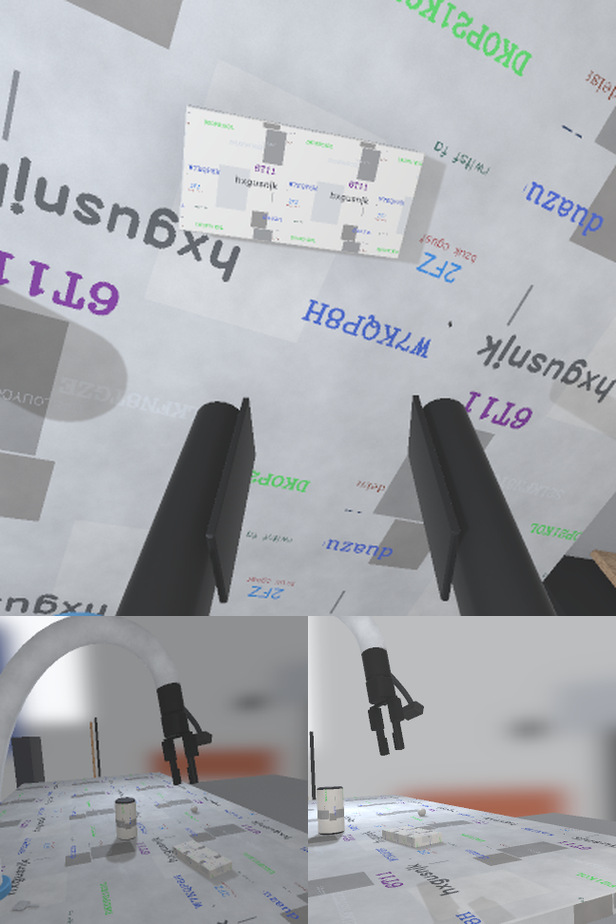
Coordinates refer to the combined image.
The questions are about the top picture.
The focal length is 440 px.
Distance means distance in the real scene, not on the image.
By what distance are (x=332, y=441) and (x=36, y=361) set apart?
23.4cm

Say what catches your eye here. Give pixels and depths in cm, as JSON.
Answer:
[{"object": "box", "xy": [294, 185], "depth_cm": 26.6}]

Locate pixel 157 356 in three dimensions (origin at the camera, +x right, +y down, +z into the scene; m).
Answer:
(-0.109, 0.035, 0.323)

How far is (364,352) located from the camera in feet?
1.141

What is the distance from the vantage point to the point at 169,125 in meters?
0.262

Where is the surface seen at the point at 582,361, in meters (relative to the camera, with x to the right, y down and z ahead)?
(0.249, 0.049, 0.386)

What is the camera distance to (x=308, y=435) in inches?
14.71

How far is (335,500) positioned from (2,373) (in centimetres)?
29.1

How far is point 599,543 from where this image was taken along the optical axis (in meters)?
1.906

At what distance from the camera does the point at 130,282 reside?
0.976 ft

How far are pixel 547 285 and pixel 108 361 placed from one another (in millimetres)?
342

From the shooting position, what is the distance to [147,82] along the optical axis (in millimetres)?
251

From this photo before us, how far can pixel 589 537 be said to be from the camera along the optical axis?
187.7 cm

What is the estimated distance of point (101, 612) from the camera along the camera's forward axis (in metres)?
0.424

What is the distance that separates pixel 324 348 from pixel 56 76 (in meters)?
0.239
